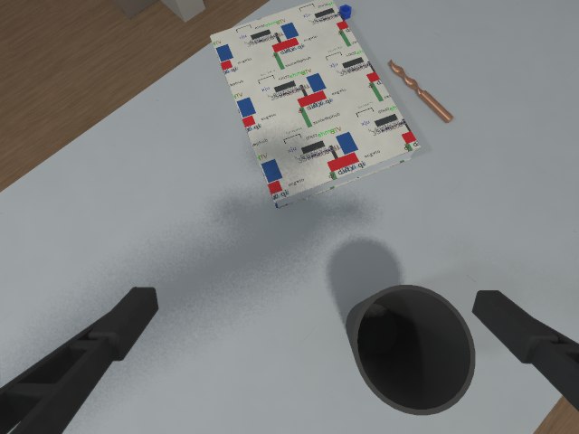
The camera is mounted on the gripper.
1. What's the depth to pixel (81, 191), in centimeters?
approx. 32.7 cm
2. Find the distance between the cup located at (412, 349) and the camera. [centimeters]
approx. 22.9 cm
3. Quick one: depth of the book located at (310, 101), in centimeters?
approx. 31.5 cm
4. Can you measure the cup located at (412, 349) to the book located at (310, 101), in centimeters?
approx. 27.1 cm
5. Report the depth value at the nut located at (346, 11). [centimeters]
approx. 38.4 cm
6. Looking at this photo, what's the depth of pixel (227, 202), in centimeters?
approx. 31.4 cm
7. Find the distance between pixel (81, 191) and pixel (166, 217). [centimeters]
approx. 11.4 cm
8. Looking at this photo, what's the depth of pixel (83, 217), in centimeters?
approx. 31.7 cm
